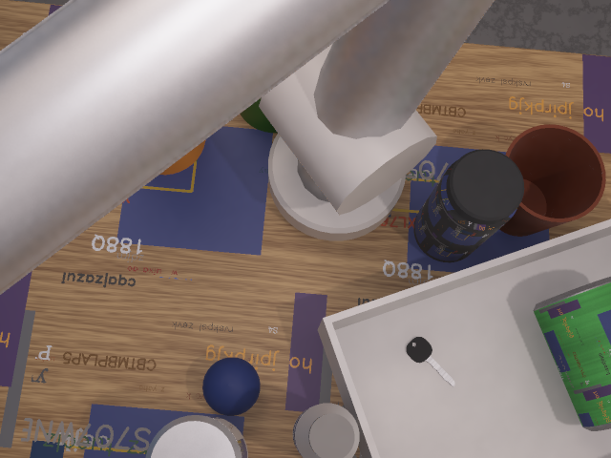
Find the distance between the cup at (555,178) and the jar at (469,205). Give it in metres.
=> Roughly 0.164 m in a straight line.
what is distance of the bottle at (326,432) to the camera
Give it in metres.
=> 0.487 m or so.
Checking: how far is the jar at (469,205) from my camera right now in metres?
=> It's roughly 0.534 m from the lens.
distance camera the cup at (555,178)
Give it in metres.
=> Looks like 0.658 m.
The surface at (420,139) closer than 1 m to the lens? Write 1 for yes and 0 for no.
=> 1
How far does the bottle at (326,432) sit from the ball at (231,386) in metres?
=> Estimated: 0.122 m.
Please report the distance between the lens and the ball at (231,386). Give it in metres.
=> 0.585 m from the camera.
